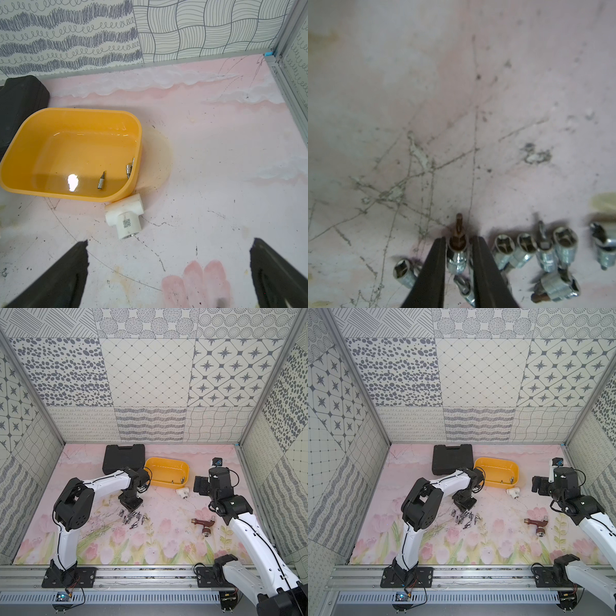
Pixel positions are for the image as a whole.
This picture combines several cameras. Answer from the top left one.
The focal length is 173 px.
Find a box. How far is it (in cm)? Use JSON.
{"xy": [72, 149], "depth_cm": 37.8}
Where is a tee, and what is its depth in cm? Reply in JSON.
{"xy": [126, 216], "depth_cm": 27.7}
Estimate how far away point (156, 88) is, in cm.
44.5
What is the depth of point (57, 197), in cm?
26.9
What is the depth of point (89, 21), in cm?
41.0
